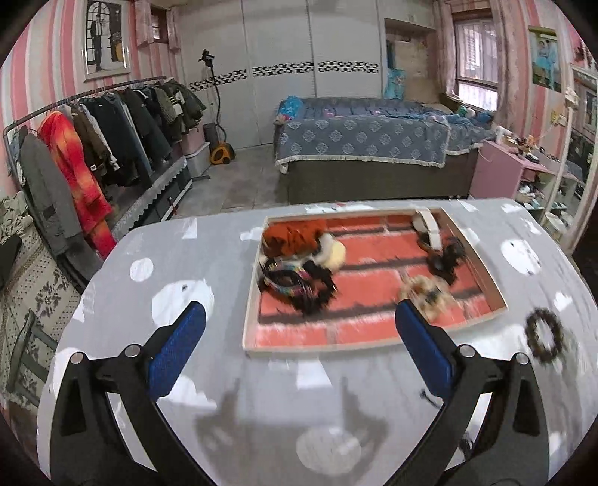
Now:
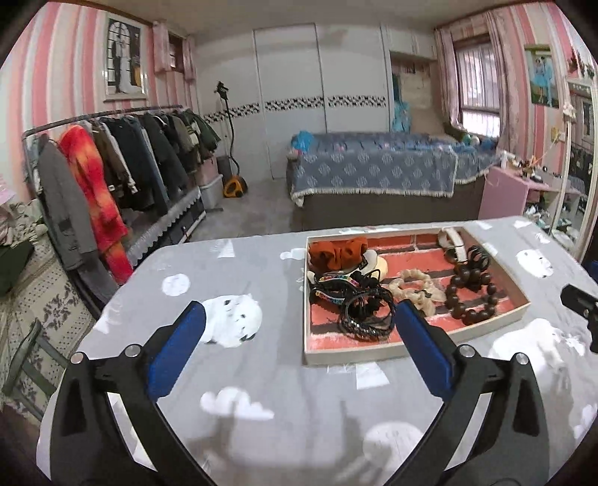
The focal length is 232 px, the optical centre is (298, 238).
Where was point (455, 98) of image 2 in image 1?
[452, 69]
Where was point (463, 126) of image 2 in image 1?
[458, 97]
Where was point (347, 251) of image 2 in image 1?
[300, 236]
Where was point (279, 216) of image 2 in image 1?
[266, 182]
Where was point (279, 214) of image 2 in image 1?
[266, 180]
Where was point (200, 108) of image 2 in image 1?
[186, 77]
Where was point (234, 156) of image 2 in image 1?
[221, 123]
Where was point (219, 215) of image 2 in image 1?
[206, 183]
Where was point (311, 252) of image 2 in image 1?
[264, 236]
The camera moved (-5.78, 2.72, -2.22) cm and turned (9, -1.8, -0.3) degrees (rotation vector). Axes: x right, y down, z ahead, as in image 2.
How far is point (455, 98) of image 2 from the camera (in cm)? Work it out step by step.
Same point in image 1: (452, 69)
Lens distortion: too large to triangulate
Depth by eye ≈ 232.2 cm
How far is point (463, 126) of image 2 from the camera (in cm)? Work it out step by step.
Same point in image 1: (458, 97)
Lens distortion: too large to triangulate
Depth by eye ≈ 250.7 cm
